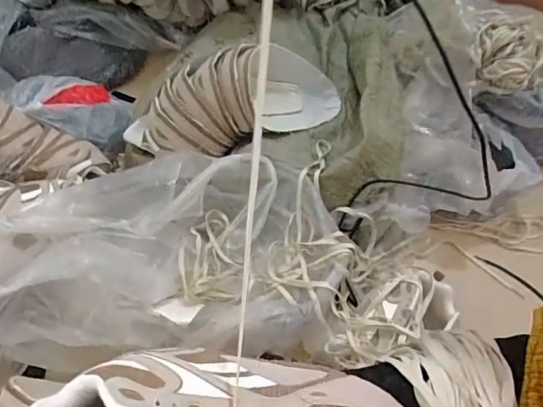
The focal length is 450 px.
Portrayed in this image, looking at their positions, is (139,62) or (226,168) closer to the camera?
(226,168)

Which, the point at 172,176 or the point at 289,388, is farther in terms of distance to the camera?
the point at 172,176

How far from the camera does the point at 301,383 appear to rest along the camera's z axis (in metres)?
0.337

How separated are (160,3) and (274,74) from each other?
353 millimetres

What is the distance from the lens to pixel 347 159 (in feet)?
2.434

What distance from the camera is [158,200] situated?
2.374 feet

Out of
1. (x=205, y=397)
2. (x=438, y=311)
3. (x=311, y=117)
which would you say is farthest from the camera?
(x=311, y=117)

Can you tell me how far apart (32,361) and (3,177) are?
31.2cm

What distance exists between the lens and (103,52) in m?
1.033

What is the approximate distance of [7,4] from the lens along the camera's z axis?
3.374 feet

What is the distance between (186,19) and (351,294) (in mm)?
753

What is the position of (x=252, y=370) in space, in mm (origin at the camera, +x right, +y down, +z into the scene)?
(-14, 125, 342)

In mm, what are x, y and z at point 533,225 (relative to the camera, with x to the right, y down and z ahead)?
(500, 43, 862)

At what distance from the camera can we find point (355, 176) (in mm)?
770

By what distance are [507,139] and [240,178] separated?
50.0 centimetres

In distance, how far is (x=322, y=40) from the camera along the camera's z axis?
3.249ft

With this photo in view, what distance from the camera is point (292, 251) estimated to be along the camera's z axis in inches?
29.16

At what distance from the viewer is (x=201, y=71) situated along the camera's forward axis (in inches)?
31.19

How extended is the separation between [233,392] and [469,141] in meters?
0.670

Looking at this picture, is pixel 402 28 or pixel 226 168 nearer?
pixel 226 168

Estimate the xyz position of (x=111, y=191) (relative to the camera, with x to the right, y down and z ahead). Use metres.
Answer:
(-0.250, -0.018, 0.710)

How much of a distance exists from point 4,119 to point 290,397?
0.754m

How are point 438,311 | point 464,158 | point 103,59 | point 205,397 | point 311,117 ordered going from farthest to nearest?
point 103,59
point 311,117
point 464,158
point 438,311
point 205,397
